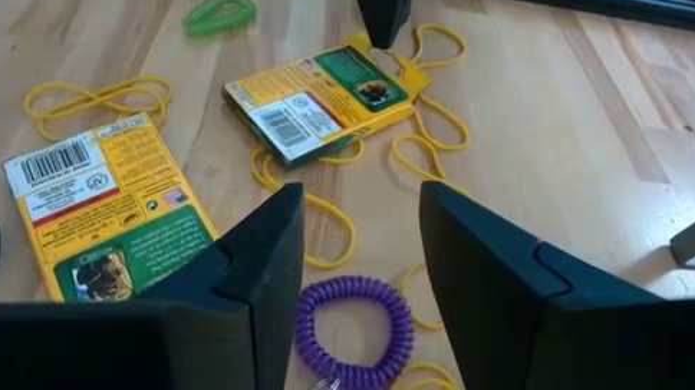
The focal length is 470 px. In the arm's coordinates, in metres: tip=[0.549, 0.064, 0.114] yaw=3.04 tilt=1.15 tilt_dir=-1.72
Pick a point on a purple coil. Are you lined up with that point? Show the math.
Purple coil: pixel (352, 319)
Where the gripper would land if lowered straight down: (320, 371)
Offset right in the picture ≈ 0.015 m
Offset up in the picture ≈ 0.025 m
Picture right, in the arm's axes = (cos(yaw), sin(yaw)) = (cos(3.04), sin(3.04)) = (-0.995, 0.101)
Picture up, in the arm's axes = (-sin(yaw), cos(yaw)) = (-0.101, -0.995)
Move = offset right · picture right + offset up · picture up = 0.015 · (-0.995, 0.101) + 0.025 · (-0.101, -0.995) = (-0.017, -0.023) m
New position = tip + move = (0.549, 0.064) + (-0.017, -0.023) = (0.532, 0.041) m
Distance to move = √((-0.017)² + (-0.023)²) = 0.029 m
Lined up (within 0.02 m)? 0.029 ≥ 0.02, so no
